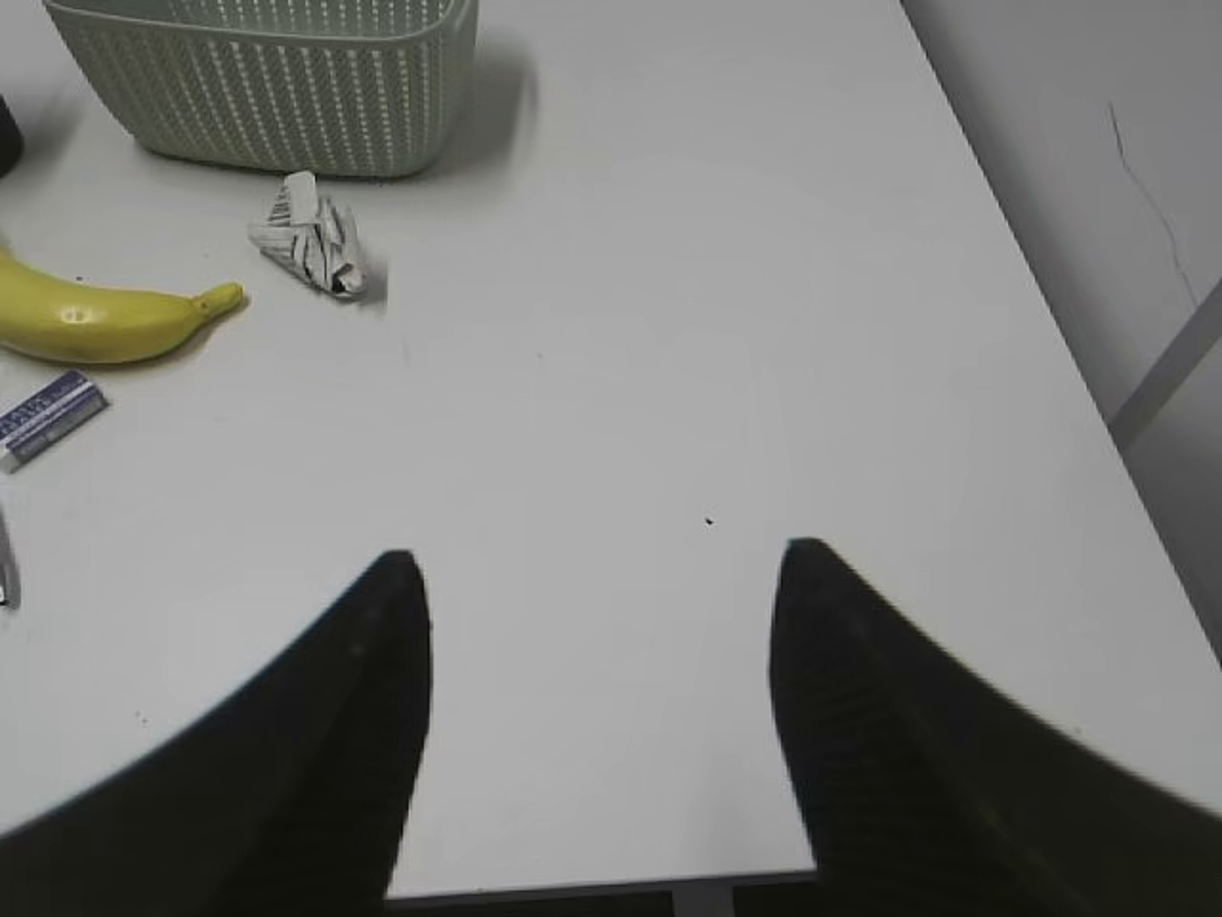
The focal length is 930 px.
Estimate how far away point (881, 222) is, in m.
0.500
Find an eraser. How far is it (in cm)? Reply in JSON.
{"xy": [48, 419], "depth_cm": 39.1}
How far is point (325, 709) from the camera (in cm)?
8.1
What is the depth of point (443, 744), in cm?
32.3
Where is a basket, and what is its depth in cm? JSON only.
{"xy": [270, 86], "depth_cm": 45.2}
